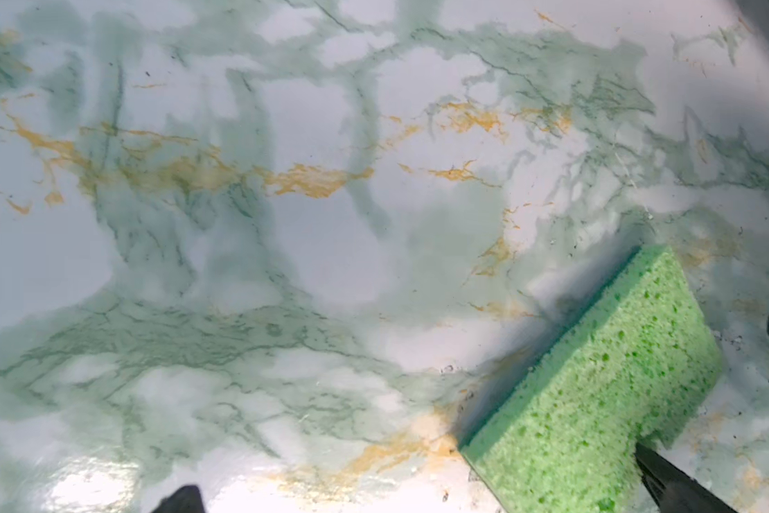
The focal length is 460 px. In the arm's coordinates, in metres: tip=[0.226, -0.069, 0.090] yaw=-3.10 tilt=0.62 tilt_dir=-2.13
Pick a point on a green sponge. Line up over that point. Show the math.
Green sponge: pixel (629, 371)
Where the gripper would land: (341, 400)
Offset right in the image: about 0.114 m
Offset up in the image: about 0.004 m
Image right, in the arm's axes = (cos(yaw), sin(yaw)) = (cos(-3.10), sin(-3.10)) = (-0.999, -0.042)
Image up, in the arm's axes = (-sin(yaw), cos(yaw)) = (0.042, -0.999)
Move = offset right * image right + offset up * image up = 0.114 * (-0.999, -0.042) + 0.004 * (0.042, -0.999) = (-0.114, -0.009) m
New position = tip + move = (0.226, -0.069) + (-0.114, -0.009) = (0.112, -0.078) m
Distance to move = sqrt((-0.114)^2 + (-0.009)^2) = 0.114 m
Lined up already (within 0.02 m)? 0.114 >= 0.02, so no
